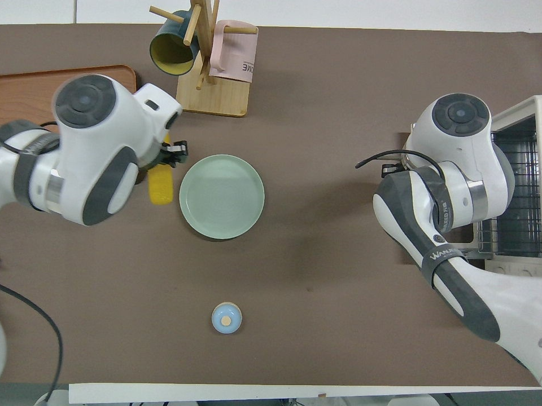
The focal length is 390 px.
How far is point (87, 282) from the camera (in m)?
0.84
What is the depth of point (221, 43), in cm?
66.5
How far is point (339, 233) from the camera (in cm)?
84.9
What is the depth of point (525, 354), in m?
0.39
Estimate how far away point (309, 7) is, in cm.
88.9
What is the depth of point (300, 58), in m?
0.88
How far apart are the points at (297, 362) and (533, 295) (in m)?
0.53
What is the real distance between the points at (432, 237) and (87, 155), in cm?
42.3
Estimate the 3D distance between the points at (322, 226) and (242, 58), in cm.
39.1
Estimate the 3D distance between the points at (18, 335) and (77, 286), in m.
0.15
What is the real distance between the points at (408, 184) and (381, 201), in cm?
4.2
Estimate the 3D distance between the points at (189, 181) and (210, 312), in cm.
28.7
